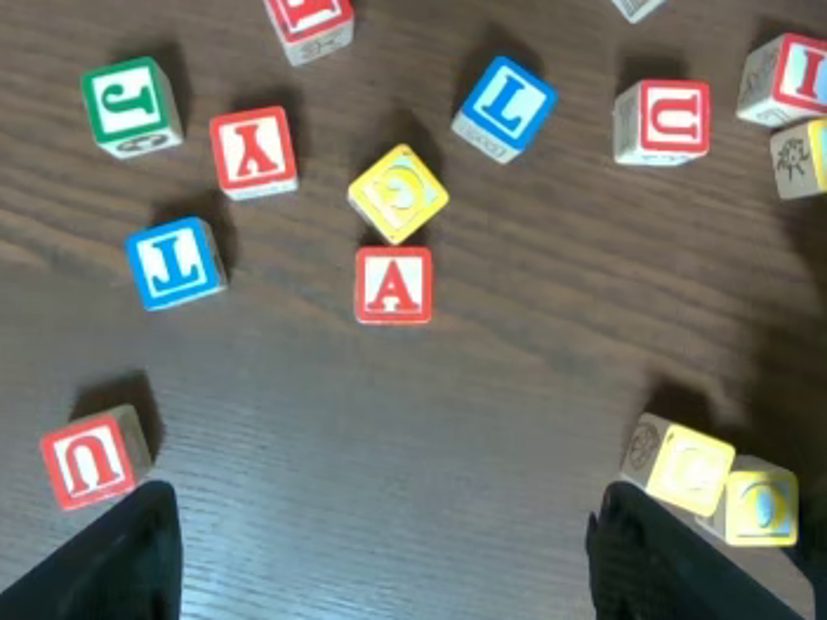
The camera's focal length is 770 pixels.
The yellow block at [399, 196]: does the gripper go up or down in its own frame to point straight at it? Down.
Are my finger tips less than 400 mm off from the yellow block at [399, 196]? Yes.
